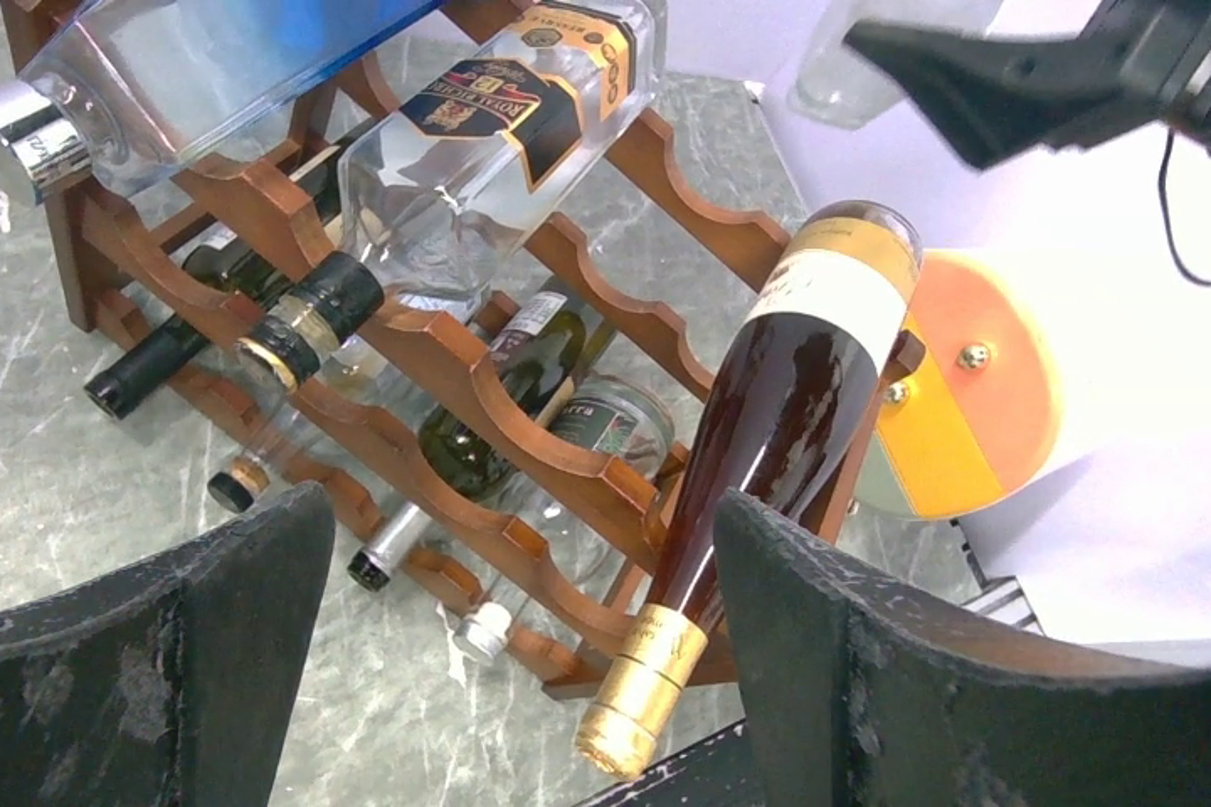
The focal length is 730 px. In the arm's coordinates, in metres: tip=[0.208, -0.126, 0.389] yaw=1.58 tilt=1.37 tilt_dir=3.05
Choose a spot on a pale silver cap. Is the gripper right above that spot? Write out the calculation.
Pale silver cap: pixel (21, 142)
Spot straight below the gripper: (263, 671)
Error right in the image ≈ -0.132 m
Error up in the image ≈ 0.120 m
Image right, in the arm's axes = (cos(yaw), sin(yaw)) = (cos(1.58), sin(1.58)) = (-0.009, 1.000)
Image up, in the arm's axes = (-sin(yaw), cos(yaw)) = (-1.000, -0.009)
Move = error right × image right + error up × image up = -0.132 × (-0.009, 1.000) + 0.120 × (-1.000, -0.009) = (-0.119, -0.133) m
New position = tip + move = (0.208, -0.126) + (-0.119, -0.133) = (0.089, -0.259) m
Distance to move = √((-0.119)² + (-0.133)²) = 0.178 m
Lined up (within 0.02 m)? 0.178 ≥ 0.02, so no
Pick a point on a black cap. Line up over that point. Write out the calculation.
Black cap: pixel (367, 572)
Spot straight below the gripper: (263, 671)
Error right in the image ≈ 0.049 m
Error up in the image ≈ 0.061 m
Image right, in the arm's axes = (cos(yaw), sin(yaw)) = (cos(1.58), sin(1.58)) = (-0.009, 1.000)
Image up, in the arm's axes = (-sin(yaw), cos(yaw)) = (-1.000, -0.009)
Move = error right × image right + error up × image up = 0.049 × (-0.009, 1.000) + 0.061 × (-1.000, -0.009) = (-0.061, 0.048) m
New position = tip + move = (0.208, -0.126) + (-0.061, 0.048) = (0.147, -0.078) m
Distance to move = √((-0.061)² + 0.048²) = 0.078 m
Already lined up (within 0.02 m)? 0.078 ≥ 0.02, so no
